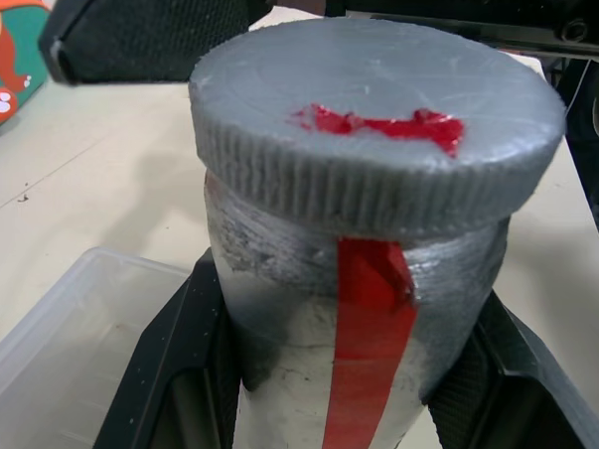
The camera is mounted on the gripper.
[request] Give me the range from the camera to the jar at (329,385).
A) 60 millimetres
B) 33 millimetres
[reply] A) 60 millimetres
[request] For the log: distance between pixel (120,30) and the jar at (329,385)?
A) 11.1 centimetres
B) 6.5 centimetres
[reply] B) 6.5 centimetres
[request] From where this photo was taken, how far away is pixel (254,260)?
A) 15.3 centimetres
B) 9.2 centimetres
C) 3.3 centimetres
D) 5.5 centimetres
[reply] D) 5.5 centimetres
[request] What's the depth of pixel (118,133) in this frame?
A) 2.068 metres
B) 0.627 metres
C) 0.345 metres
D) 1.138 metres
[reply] C) 0.345 metres
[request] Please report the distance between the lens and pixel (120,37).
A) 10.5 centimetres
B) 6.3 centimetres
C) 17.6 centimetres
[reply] B) 6.3 centimetres
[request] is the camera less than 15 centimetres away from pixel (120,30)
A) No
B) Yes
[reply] B) Yes
